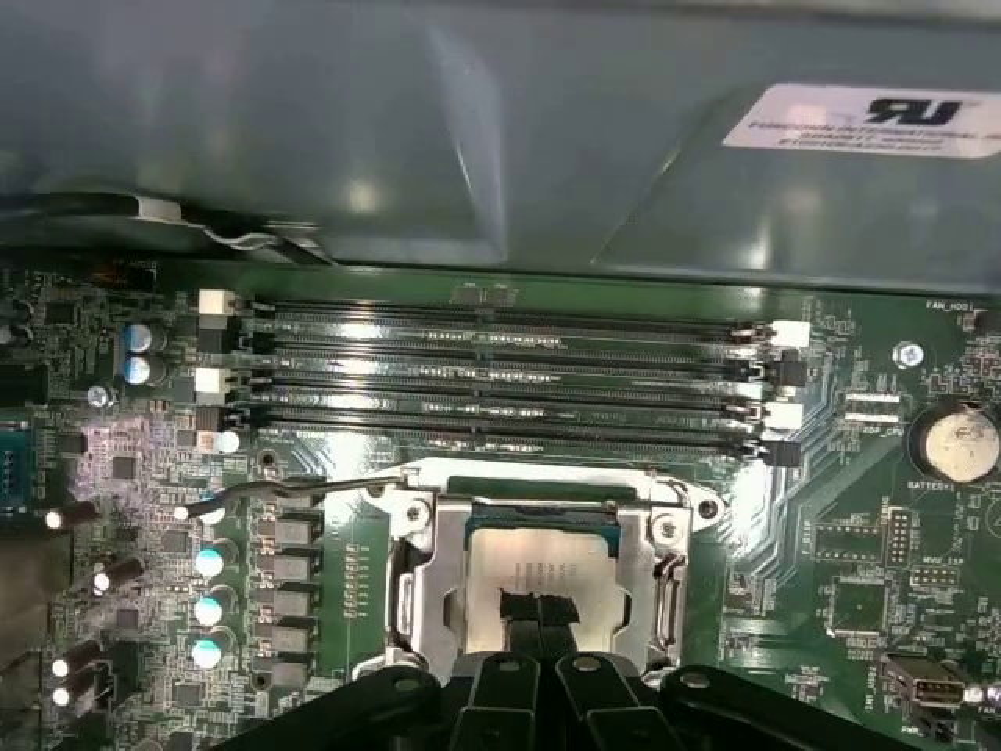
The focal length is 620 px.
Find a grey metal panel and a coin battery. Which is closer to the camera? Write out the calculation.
Grey metal panel: pixel (470, 141), depth ≈ 8.1 cm
Coin battery: pixel (954, 441), depth ≈ 16.8 cm
Depths: 8.1 < 16.8
Closer to the camera: grey metal panel
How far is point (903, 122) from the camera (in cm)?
6.3
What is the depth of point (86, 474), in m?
0.183
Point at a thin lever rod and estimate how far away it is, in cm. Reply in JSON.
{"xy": [304, 488], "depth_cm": 17.9}
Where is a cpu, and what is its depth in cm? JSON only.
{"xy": [540, 556], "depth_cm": 17.1}
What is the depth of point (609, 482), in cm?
17.6
